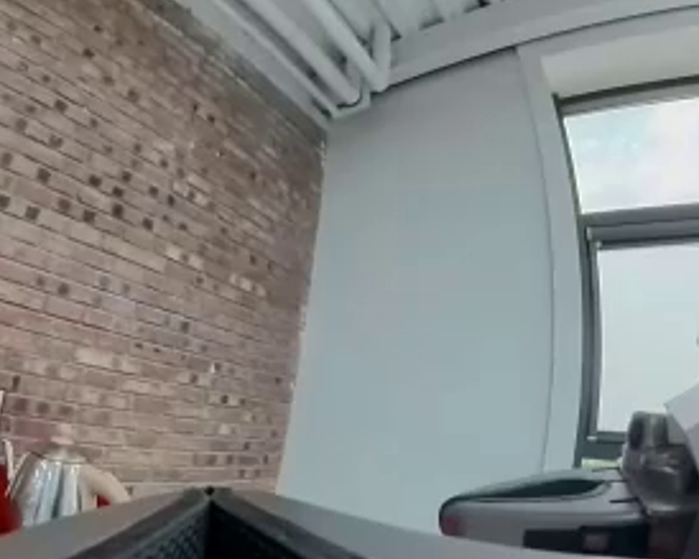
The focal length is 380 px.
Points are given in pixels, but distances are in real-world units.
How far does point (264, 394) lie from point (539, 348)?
105.0 centimetres

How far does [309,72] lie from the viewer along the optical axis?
1732 mm

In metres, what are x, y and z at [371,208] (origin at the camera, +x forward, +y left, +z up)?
(1.869, -0.107, 0.332)

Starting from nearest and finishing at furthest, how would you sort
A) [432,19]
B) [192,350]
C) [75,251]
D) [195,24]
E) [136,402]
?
[75,251] → [136,402] → [192,350] → [195,24] → [432,19]

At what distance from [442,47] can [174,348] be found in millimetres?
1792

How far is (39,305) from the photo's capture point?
2.534 feet

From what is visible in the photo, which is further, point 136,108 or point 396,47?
point 396,47

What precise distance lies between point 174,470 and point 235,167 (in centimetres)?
118.4

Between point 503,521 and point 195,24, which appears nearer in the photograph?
point 503,521

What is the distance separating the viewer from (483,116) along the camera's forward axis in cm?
174.9

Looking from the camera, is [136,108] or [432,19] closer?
[136,108]

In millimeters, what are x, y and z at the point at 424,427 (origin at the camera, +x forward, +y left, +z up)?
(1454, -301, -542)

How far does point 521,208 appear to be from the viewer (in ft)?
5.129

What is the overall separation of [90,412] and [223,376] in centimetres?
54.0

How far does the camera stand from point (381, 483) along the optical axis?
1.439m

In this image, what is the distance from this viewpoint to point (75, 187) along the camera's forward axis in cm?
88.6

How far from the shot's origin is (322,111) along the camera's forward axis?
212.3 cm

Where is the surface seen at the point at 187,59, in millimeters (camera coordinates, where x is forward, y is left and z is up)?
(1293, 558, 865)

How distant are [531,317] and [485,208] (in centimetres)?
46.7

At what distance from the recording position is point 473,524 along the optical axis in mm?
218

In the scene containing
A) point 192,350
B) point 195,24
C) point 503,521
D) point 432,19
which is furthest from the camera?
point 432,19

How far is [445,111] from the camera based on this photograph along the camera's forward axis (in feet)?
6.059

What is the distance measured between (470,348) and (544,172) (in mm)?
744
